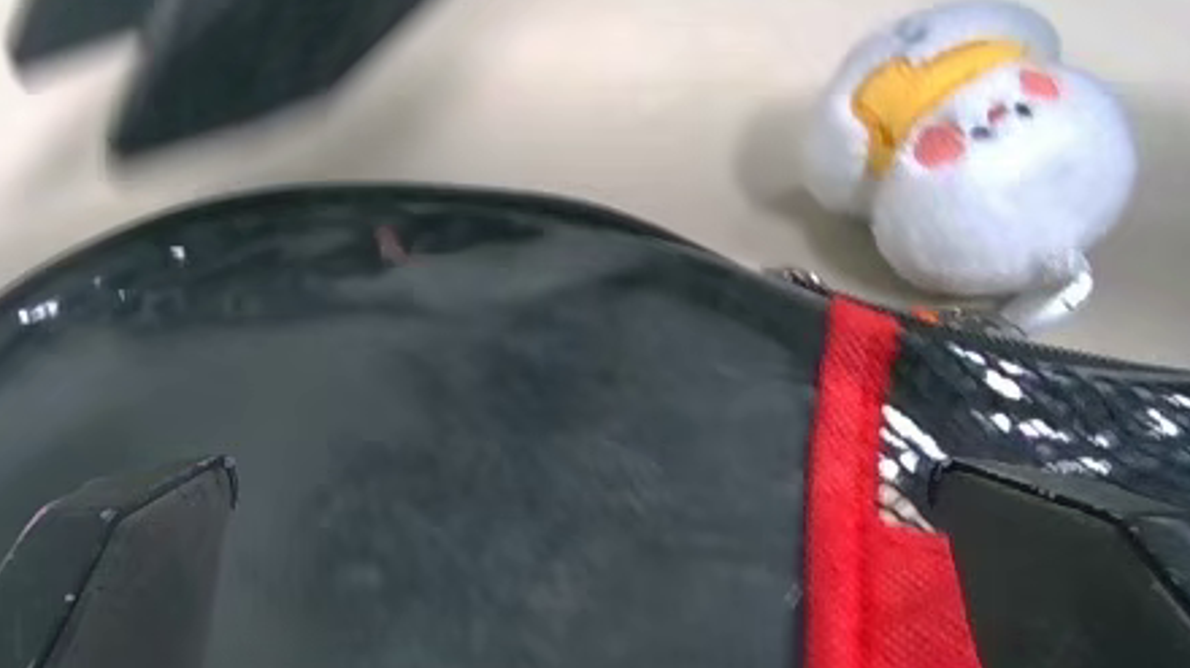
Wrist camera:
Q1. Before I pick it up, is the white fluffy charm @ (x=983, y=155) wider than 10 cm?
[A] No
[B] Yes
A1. A

